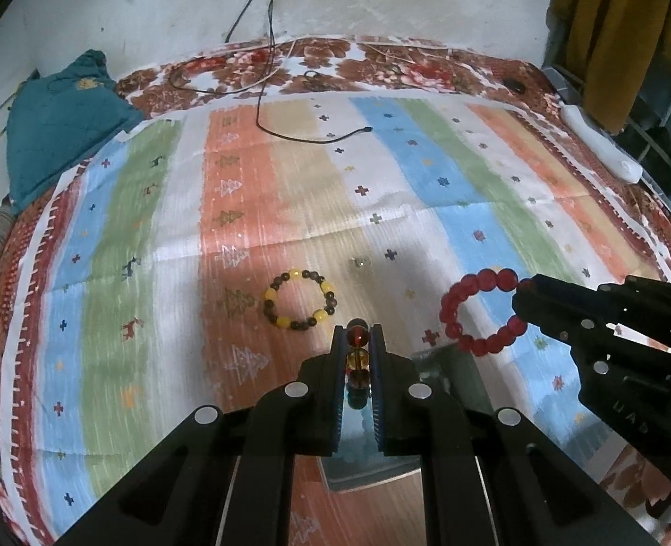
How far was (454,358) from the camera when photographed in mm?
235

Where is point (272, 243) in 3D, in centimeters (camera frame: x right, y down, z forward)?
(-7.8, -3.6, 35.1)

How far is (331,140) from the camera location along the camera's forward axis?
1.583 feet

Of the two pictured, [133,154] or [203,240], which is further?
[133,154]

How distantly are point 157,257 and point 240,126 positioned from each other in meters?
0.32

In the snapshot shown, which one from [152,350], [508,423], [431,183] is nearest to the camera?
[508,423]

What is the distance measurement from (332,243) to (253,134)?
11.51 inches

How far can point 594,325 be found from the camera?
90 millimetres

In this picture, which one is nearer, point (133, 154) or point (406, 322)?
point (406, 322)

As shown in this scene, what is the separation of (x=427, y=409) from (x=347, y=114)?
1.964 feet

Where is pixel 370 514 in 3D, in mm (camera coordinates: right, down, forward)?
(25, 212, 188)

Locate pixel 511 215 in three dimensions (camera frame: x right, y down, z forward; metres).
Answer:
(0.290, -0.095, 0.411)

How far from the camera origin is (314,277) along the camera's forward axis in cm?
32.9

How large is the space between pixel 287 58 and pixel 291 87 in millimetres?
184

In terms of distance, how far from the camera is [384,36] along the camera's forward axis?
29.62 inches

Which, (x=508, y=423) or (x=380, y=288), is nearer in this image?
(x=508, y=423)

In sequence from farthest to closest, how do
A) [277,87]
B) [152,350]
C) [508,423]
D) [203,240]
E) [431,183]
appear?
[277,87] → [431,183] → [203,240] → [152,350] → [508,423]

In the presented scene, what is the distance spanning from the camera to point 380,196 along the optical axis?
40.5 centimetres

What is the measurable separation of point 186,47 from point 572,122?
1370 millimetres

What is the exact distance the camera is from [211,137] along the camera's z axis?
1.541 ft

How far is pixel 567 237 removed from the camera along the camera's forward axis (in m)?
0.40

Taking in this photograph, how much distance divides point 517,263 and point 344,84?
1.967 ft

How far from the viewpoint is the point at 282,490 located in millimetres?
44
